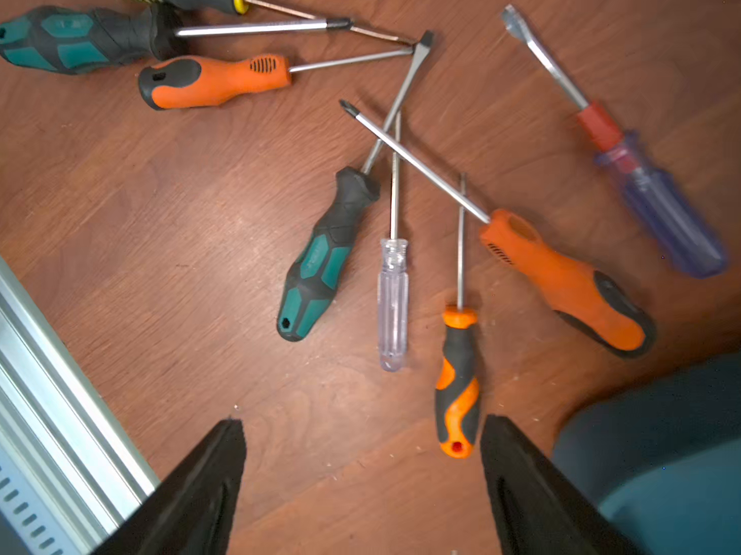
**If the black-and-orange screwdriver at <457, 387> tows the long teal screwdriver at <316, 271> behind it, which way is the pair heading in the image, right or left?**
right

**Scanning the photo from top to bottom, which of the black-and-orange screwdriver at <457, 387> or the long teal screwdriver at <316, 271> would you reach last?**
the black-and-orange screwdriver

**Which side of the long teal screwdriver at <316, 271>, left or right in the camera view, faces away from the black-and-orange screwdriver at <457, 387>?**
left

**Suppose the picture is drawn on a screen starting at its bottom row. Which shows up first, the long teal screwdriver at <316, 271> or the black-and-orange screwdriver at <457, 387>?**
the black-and-orange screwdriver

